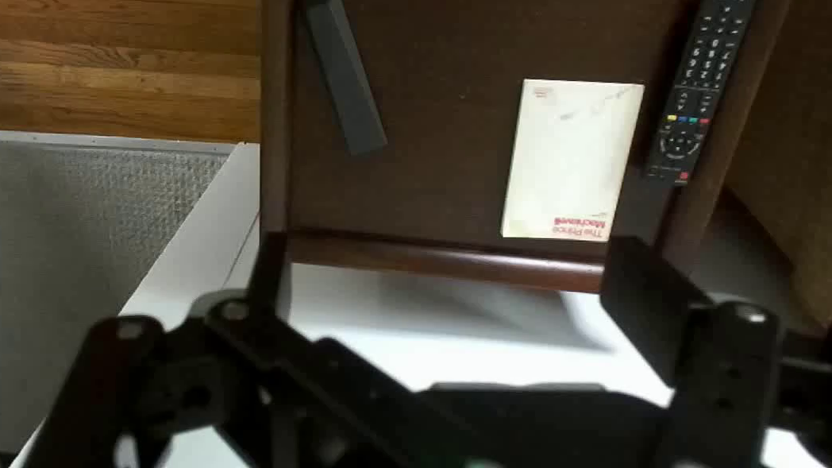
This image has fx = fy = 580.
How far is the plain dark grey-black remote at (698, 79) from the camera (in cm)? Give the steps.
Actual span ≈ 4.8 cm
Edge pixels: (676, 72), (723, 88)
Span in pixels = √((723 - 676)² + (88 - 72)²) = 50 px
Depth = focal length × actual span / span in pixels = 580 × 4.8 / 50 = 55.7 cm
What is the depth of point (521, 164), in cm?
66.3
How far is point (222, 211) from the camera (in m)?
1.102
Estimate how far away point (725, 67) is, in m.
0.571
